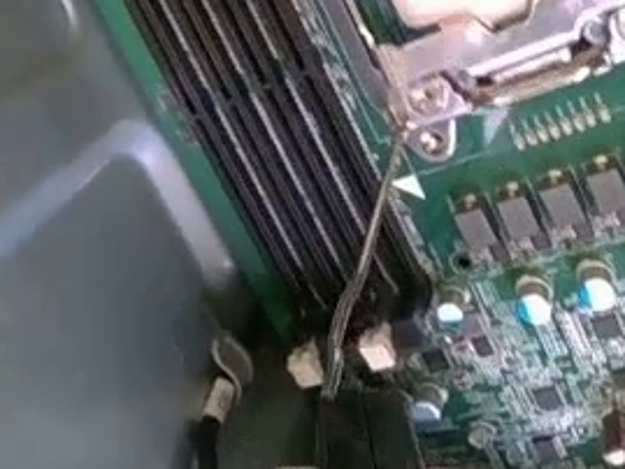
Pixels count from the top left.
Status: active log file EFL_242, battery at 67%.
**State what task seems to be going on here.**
It looks like work on a computer motherboard, possibly handling the thin metal lever by the socket.

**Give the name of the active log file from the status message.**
EFL_242

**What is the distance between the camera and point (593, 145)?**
8.0 inches

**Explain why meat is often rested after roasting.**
Resting lets the juices settle back through the meat, so less runs out when it is carved.

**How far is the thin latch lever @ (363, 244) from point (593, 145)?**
2.4 inches

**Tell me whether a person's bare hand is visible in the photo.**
No, there is no bare hand in view.

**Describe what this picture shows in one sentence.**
A close-up of a green circuit board shows a row of long dark memory slots, part of a metal-framed socket, a thin metal lever and many small components, with a grey metal surface on the left.

